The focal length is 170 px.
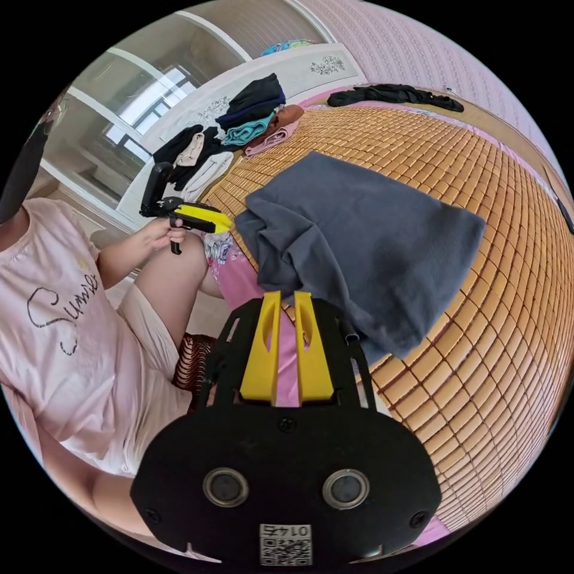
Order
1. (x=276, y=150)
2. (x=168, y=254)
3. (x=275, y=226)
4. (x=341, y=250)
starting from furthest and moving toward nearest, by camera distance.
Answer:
(x=276, y=150)
(x=168, y=254)
(x=275, y=226)
(x=341, y=250)

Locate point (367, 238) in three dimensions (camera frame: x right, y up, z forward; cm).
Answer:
(11.5, 8.0, 21.8)

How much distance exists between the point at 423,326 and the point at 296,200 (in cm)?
30.7

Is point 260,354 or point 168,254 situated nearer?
point 260,354

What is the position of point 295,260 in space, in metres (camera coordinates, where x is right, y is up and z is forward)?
(0.011, 0.048, 0.236)

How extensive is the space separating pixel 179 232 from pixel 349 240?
32.1 centimetres

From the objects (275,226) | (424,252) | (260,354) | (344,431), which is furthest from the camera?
(275,226)

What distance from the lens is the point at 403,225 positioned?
0.196m

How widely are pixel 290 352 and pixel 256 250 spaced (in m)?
0.198

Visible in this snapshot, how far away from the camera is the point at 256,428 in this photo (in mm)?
43

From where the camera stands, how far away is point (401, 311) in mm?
162

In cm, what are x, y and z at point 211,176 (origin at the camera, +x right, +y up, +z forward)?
(-32.0, 49.1, 56.2)

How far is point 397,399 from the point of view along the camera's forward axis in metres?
0.140

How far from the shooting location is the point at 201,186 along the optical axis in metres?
0.566

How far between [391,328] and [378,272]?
0.072 metres

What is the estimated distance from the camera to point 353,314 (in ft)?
0.613

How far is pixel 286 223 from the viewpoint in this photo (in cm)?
27.9

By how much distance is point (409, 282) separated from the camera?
164mm

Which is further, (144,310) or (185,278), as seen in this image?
(185,278)

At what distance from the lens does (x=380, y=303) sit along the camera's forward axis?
18.1 cm

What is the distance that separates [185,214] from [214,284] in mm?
259

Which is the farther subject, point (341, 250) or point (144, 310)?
point (144, 310)

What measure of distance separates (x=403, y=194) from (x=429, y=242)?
109mm
